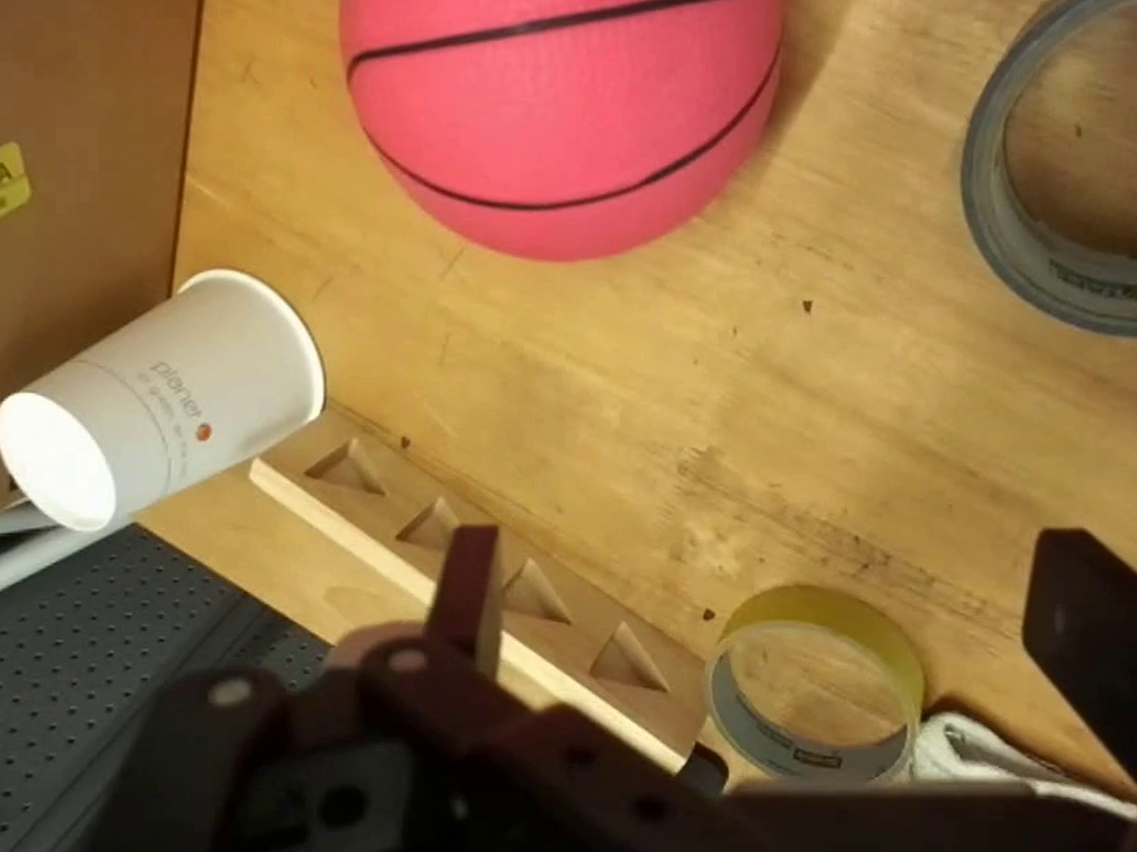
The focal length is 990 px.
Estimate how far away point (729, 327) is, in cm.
35.3
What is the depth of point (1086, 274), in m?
0.272
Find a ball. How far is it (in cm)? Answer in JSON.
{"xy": [560, 56], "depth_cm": 23.1}
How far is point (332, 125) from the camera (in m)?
0.388
